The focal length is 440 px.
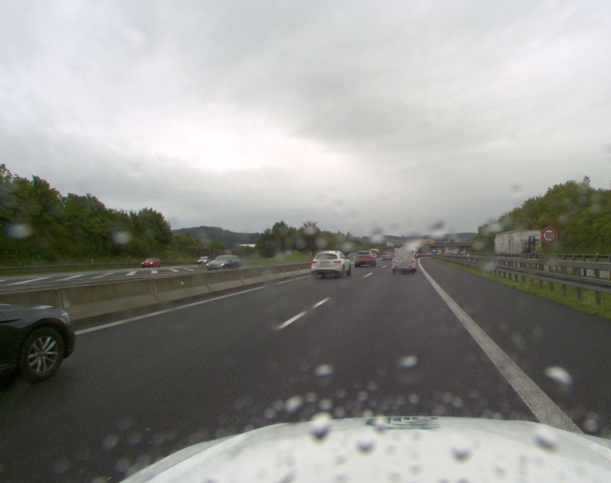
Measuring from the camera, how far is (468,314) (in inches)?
396

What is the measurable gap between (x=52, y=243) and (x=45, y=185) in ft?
27.9

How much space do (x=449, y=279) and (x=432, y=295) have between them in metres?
9.59

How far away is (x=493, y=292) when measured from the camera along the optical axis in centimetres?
1506

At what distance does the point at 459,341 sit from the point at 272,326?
397 centimetres

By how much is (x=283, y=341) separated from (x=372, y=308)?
14.6 feet

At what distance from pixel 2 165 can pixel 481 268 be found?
6088 centimetres

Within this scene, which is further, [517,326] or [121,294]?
[121,294]

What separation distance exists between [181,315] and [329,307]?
3725 mm

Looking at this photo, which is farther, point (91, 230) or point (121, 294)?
point (91, 230)

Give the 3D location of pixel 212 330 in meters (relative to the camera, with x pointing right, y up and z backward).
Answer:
(-1.76, -1.78, -9.50)

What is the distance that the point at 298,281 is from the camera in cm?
2440

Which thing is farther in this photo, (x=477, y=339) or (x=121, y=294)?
(x=121, y=294)

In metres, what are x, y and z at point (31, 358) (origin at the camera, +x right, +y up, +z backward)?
(-3.08, -1.36, -5.93)

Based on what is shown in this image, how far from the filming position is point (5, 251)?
5690cm

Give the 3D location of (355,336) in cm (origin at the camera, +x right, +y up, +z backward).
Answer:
(96, -171, -794)

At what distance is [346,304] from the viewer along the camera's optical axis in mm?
13148

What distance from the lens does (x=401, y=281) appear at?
22344 millimetres

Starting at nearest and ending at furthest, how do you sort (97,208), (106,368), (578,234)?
(106,368) → (578,234) → (97,208)

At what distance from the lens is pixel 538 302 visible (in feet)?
38.2

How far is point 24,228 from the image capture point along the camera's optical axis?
59815 millimetres

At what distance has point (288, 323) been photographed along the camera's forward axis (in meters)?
9.80

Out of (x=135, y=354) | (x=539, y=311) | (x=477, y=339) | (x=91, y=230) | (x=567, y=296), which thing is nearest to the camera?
(x=477, y=339)
